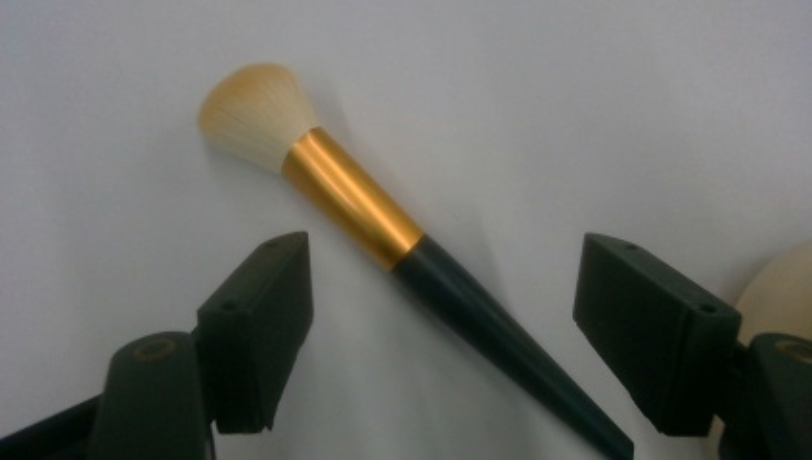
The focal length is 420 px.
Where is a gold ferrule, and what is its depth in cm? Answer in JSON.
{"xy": [322, 171], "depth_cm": 12.2}
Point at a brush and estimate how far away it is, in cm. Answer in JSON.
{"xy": [257, 123], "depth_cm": 11.9}
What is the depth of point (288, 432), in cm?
12.9
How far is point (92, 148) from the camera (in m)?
0.14
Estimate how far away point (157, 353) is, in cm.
6.2
